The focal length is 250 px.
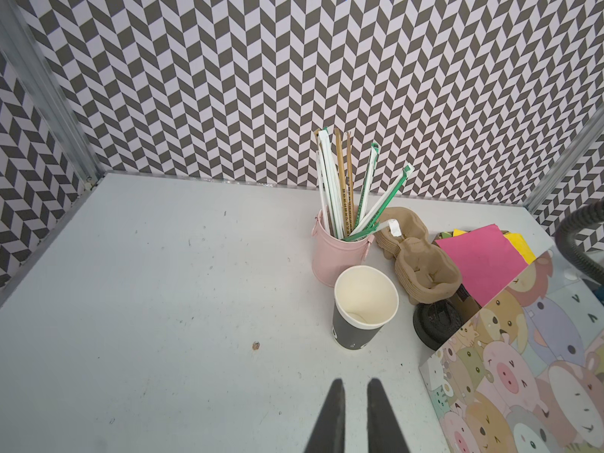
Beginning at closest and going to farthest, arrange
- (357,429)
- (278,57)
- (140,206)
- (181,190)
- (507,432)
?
(507,432)
(357,429)
(278,57)
(140,206)
(181,190)

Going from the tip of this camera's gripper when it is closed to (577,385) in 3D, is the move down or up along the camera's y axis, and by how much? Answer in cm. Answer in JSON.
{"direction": "down", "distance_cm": 5.4}

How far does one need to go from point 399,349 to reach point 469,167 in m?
0.547

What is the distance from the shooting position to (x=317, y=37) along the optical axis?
19.58 inches

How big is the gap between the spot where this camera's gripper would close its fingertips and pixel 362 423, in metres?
0.299

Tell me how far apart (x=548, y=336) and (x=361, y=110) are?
0.520 metres

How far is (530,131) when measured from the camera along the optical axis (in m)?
0.591

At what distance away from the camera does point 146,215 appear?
557 millimetres

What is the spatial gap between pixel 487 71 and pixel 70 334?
0.856m

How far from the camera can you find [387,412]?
67 mm

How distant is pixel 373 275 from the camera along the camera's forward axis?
13.85 inches

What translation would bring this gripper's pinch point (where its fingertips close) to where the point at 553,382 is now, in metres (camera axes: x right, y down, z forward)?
(0.189, 0.061, 0.075)

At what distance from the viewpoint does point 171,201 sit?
1.920ft

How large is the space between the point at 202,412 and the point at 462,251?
19.85 inches

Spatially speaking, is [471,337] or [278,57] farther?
[278,57]

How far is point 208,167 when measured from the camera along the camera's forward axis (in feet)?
2.183

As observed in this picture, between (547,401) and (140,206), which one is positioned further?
(140,206)

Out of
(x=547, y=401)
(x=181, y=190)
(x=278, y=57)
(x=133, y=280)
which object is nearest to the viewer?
(x=547, y=401)

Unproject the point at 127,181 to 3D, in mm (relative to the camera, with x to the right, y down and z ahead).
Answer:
(-354, -82, 622)

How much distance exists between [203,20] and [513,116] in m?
0.697

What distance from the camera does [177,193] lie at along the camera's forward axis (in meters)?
0.604

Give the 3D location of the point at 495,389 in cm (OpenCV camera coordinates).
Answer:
(20.2, 16.0, 22.0)

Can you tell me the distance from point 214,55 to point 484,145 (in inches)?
25.68

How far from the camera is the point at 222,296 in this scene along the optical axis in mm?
439

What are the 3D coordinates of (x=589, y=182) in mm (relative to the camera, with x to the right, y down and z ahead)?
(817, -128, 587)

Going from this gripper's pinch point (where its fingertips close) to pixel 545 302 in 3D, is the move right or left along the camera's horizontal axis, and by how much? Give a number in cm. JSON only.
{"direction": "right", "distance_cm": 18.9}

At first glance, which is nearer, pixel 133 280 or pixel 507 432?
pixel 507 432
